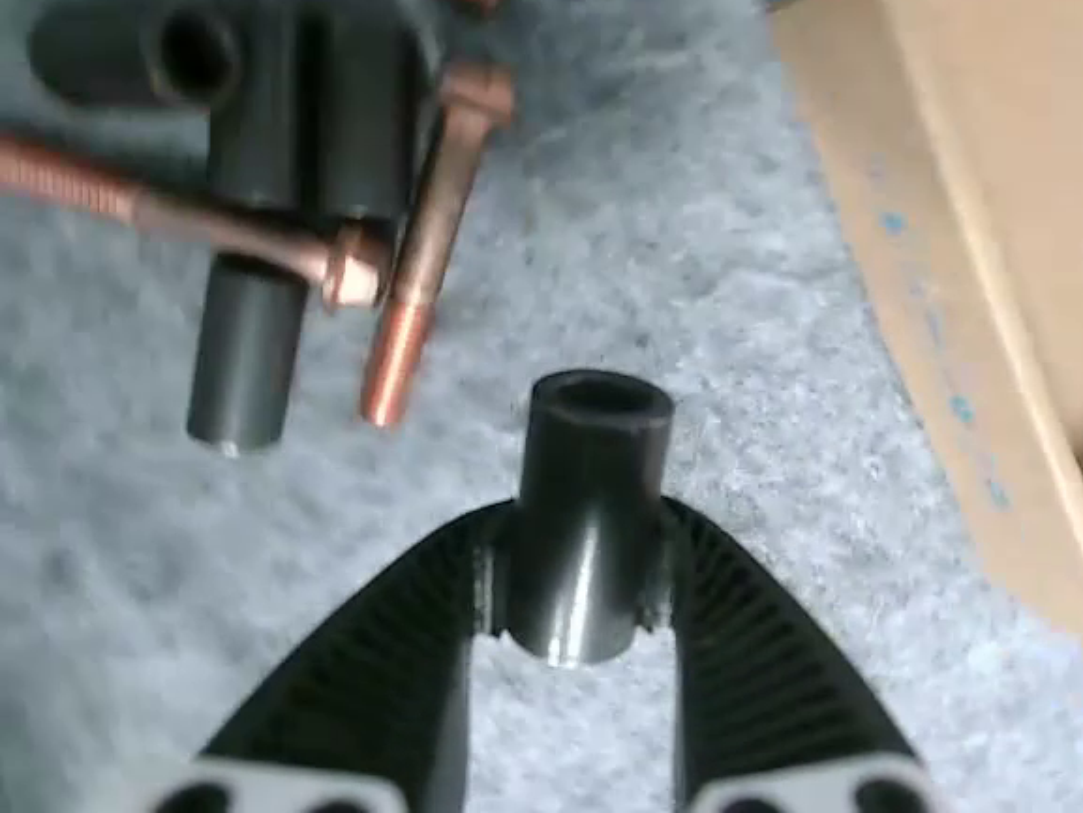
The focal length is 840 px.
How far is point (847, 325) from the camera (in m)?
0.198
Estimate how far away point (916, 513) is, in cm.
21.3
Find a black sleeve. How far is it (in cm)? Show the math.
Location: (597, 449)
Edges: (570, 667), (583, 369)
Span in pixels = sqrt((583 - 570)^2 + (667 - 369)^2) = 298 px
Real span: about 3.9 cm
Distance from the camera = focal length * real span / span in pixels = 840 * 3.9 / 298 = 11.0 cm
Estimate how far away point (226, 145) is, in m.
0.151
